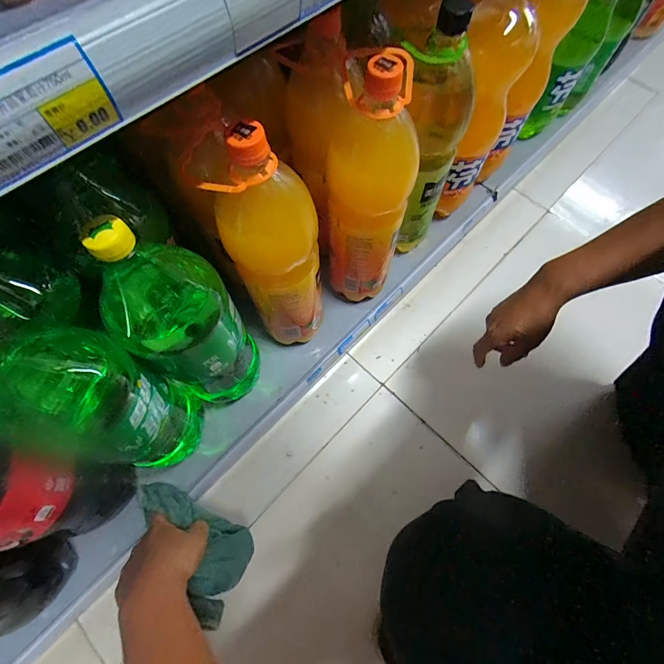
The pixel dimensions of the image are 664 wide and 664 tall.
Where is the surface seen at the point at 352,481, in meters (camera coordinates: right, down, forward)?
(0.036, 0.260, 0.612)

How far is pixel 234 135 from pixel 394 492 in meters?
0.571

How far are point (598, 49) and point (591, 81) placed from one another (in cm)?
11.4

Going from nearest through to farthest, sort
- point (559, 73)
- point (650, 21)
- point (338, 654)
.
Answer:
point (338, 654) → point (559, 73) → point (650, 21)

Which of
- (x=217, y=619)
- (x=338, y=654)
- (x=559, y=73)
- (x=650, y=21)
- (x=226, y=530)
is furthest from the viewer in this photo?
(x=650, y=21)

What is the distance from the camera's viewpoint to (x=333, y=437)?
0.633 metres

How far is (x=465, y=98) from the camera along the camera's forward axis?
38.8cm

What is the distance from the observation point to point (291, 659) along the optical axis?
50.1 centimetres

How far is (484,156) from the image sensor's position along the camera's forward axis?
501 millimetres

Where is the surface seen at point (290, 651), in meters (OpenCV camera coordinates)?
(-0.060, 0.460, 0.506)

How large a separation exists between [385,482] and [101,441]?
0.442 meters

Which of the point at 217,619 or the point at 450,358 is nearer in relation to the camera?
the point at 217,619

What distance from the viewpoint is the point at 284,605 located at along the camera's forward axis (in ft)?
1.773

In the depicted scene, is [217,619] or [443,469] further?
[443,469]

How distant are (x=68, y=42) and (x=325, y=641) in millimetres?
690

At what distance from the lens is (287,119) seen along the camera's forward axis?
424mm

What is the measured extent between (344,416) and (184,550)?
13.38 inches

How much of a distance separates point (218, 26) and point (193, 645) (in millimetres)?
425

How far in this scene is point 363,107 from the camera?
11.96 inches

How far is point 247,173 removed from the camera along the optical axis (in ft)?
0.903

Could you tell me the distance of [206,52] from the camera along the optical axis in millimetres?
189

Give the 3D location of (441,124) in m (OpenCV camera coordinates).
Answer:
(0.133, -0.252, 0.428)

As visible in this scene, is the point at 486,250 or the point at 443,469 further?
the point at 486,250
